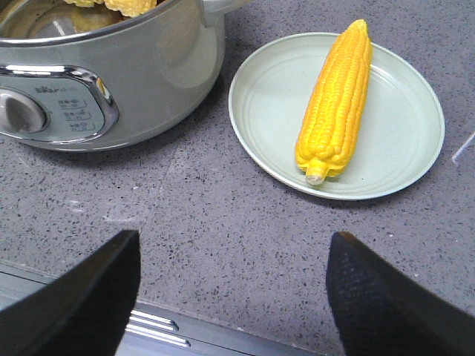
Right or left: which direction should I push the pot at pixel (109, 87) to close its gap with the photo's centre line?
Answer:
Right.
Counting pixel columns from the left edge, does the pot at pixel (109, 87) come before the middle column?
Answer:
Yes.
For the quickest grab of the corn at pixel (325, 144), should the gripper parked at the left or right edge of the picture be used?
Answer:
Right.
